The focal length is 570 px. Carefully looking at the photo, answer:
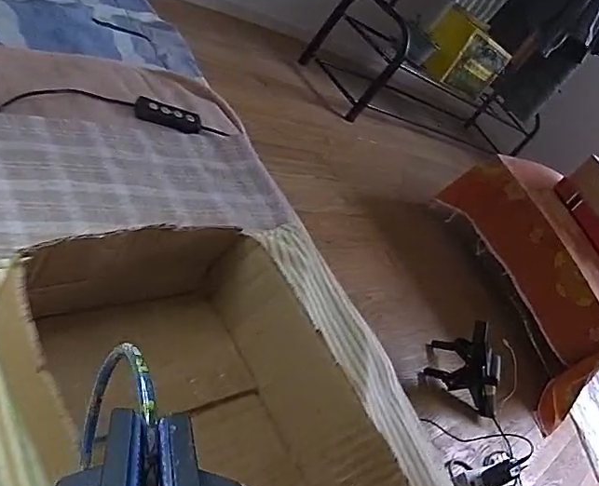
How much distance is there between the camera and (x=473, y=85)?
2.262 meters

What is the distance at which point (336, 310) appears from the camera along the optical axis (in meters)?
0.492

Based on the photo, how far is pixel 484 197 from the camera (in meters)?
1.673

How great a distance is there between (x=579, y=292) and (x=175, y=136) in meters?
1.354

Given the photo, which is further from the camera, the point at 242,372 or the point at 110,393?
the point at 242,372

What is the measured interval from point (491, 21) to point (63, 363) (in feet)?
8.199

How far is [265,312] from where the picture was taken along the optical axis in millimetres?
369

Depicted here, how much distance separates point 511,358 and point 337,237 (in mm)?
659

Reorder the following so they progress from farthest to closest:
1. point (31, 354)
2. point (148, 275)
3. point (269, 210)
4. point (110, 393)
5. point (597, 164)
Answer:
point (597, 164) > point (269, 210) > point (148, 275) > point (110, 393) > point (31, 354)

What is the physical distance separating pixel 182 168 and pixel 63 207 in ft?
0.463

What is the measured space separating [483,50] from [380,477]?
2.119 m

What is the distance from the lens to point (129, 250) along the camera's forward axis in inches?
12.33

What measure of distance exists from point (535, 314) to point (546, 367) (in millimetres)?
173

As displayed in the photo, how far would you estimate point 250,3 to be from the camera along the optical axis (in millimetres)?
1966

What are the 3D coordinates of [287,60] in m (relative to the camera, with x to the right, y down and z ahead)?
(-0.021, -0.640, 1.960)

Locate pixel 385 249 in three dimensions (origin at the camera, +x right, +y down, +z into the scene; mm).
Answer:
(216, 13, 1428)

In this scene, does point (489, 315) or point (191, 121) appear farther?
point (489, 315)

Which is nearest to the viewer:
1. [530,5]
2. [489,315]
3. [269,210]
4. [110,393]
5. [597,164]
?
[110,393]

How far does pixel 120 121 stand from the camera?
1.621 feet

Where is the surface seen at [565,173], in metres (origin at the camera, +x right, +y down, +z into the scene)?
(1.534, -0.400, 2.999)

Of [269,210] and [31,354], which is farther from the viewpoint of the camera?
[269,210]

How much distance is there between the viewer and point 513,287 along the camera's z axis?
1.639 meters

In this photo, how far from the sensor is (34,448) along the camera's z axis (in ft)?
0.815
